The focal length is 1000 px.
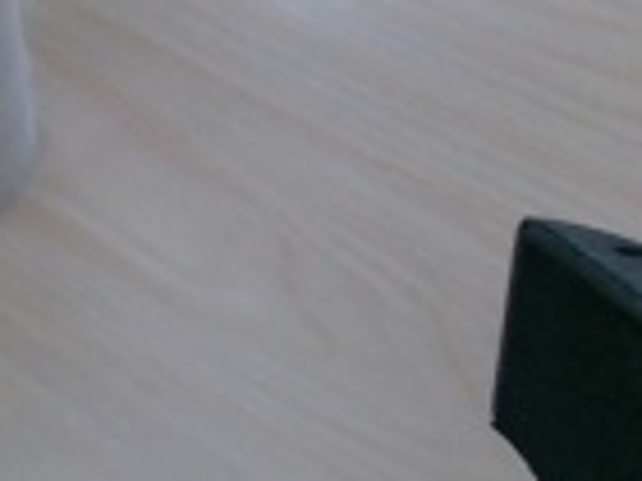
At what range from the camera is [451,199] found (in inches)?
9.94

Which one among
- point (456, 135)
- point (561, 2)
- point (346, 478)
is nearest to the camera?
point (346, 478)

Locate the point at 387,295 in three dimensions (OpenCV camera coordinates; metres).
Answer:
(0.013, 0.012, 0.231)

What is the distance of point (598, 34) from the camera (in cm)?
29.9

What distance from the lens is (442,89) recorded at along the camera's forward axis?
278 mm

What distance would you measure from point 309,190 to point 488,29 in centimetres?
8.3

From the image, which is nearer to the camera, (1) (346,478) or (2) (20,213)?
(1) (346,478)

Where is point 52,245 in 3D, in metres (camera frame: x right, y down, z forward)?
(-0.063, 0.001, 0.229)

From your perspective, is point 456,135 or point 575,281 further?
point 456,135

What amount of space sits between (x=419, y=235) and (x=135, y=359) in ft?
0.24

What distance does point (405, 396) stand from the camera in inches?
8.43

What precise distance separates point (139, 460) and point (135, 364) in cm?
2.3

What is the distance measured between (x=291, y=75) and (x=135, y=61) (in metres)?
0.04

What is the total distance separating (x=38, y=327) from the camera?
0.21m

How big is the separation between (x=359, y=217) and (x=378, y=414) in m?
0.05

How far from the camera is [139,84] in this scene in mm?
268

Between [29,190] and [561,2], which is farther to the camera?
[561,2]

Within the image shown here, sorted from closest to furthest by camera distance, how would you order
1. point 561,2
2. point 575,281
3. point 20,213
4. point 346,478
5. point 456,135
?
point 575,281 < point 346,478 < point 20,213 < point 456,135 < point 561,2

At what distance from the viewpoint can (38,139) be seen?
252 mm

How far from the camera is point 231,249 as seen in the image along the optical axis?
23.4cm

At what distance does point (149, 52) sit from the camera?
0.912 feet

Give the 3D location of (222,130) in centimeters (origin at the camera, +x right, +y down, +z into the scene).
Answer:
(-2.6, -2.8, 26.0)

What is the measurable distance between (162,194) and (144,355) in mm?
47
